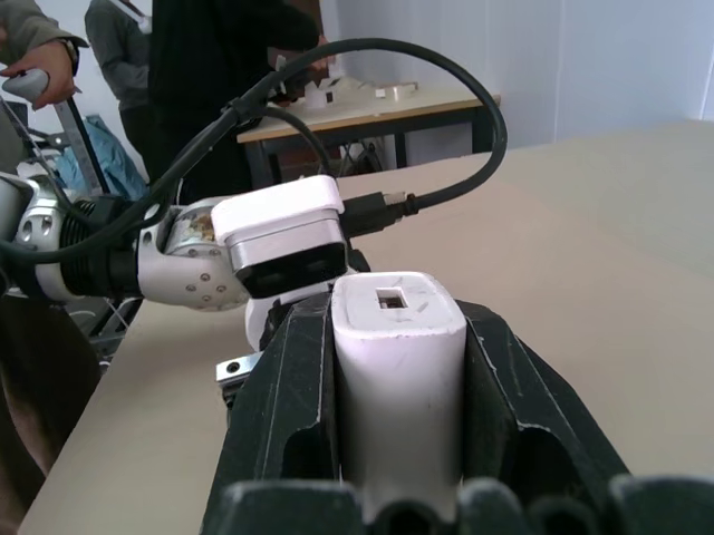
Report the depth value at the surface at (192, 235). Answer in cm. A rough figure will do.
Looks like 26 centimetres.
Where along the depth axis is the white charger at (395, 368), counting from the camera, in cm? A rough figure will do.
The camera is 7 centimetres from the white charger at (395, 368).
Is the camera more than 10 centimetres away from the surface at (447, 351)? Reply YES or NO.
NO
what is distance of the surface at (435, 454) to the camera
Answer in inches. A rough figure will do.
3 inches or so.
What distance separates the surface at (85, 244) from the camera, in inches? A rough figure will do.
8 inches, roughly.
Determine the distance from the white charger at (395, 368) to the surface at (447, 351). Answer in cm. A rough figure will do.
It's about 1 centimetre.
